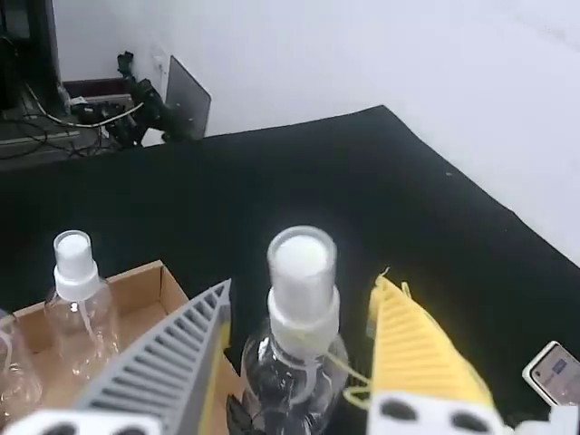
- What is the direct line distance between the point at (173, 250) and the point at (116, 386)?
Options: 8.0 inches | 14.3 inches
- 14.3 inches
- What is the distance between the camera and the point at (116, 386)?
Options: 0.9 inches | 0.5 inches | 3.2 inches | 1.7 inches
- 3.2 inches
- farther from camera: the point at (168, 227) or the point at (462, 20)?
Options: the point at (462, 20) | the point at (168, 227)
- the point at (462, 20)
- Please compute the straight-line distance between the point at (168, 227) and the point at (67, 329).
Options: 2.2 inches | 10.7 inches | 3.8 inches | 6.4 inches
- 6.4 inches
